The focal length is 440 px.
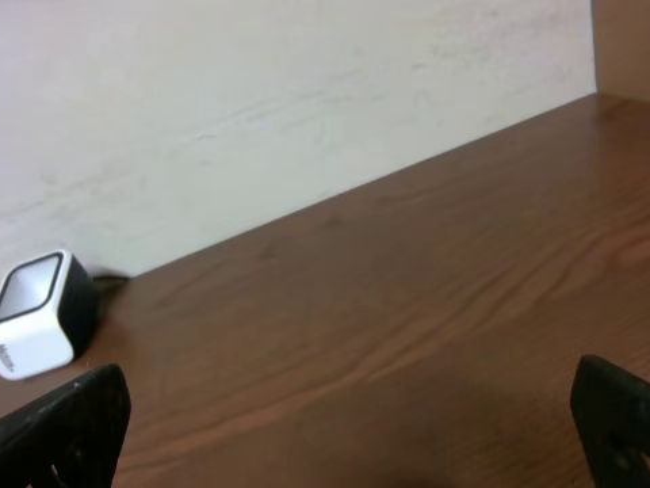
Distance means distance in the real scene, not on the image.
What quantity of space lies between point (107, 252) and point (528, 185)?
52.1 cm

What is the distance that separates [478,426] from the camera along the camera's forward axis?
258mm

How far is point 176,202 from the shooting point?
567 mm

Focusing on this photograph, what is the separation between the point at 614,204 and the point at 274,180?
1.261 feet

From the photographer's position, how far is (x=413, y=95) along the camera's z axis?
0.564 metres

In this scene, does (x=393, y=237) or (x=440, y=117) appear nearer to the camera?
(x=393, y=237)

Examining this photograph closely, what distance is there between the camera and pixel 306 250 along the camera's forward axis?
51.1 centimetres

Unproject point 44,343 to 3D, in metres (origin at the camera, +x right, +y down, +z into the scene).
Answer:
(-0.284, 0.101, 0.453)

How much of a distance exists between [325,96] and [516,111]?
27.4cm

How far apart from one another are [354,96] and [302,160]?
10.3 centimetres

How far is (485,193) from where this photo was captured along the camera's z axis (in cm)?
48.4

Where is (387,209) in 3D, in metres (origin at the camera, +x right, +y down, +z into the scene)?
(0.076, -0.042, 0.525)

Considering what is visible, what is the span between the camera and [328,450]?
0.279 m

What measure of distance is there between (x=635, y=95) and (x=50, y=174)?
74.3 cm

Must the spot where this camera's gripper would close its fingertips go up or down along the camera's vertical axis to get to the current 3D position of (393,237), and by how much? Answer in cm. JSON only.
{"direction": "up", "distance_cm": 4.1}

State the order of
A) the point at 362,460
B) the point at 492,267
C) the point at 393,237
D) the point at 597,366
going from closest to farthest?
the point at 597,366, the point at 362,460, the point at 492,267, the point at 393,237

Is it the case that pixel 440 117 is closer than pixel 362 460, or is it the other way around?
pixel 362 460

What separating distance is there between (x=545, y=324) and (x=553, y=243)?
0.332 feet

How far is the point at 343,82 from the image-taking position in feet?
1.774

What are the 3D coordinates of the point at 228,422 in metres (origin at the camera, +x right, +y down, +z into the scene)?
(-0.072, 0.133, 0.330)

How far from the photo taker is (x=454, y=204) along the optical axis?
1.598 feet

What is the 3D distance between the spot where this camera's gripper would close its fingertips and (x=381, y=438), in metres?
0.201

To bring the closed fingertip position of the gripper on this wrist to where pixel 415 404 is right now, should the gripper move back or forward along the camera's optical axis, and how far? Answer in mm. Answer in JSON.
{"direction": "forward", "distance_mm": 191}

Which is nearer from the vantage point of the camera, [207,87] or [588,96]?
[207,87]

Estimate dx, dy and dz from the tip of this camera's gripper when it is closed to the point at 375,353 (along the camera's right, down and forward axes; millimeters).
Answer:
(36, 49, 242)

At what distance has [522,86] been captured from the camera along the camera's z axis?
588mm

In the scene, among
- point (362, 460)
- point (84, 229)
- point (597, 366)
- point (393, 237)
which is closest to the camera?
point (597, 366)
